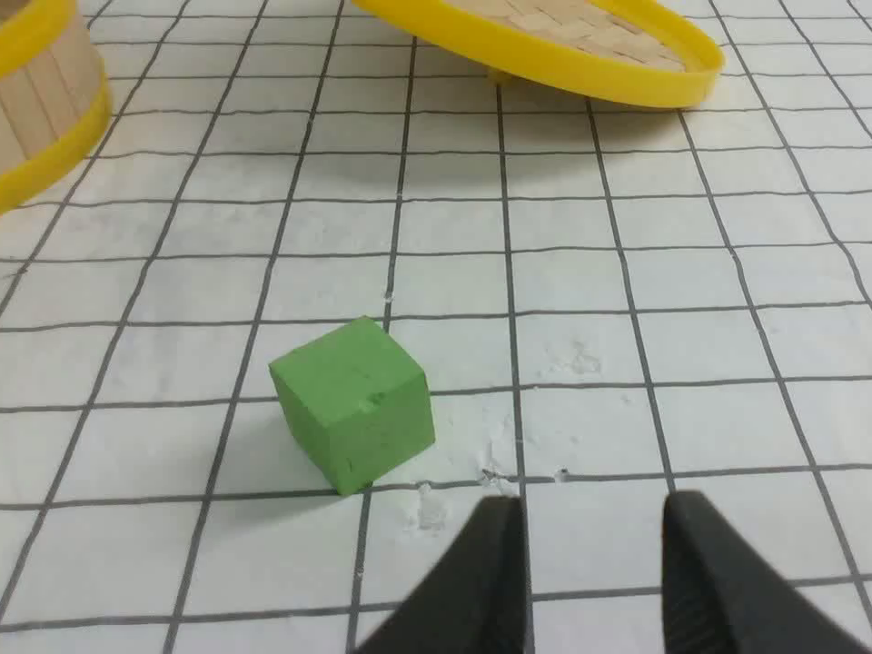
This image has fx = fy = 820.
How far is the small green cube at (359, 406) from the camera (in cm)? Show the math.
True span ≈ 4.7 cm
Edges: (319, 338), (395, 466)
Span in pixels = √((395 - 319)² + (466 - 338)²) = 149 px
Depth = focal length · true span / span in pixels = 820 · 4.7 / 149 = 25.9 cm
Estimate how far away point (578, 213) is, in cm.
36.7
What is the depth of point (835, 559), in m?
0.244
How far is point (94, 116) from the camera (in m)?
0.400
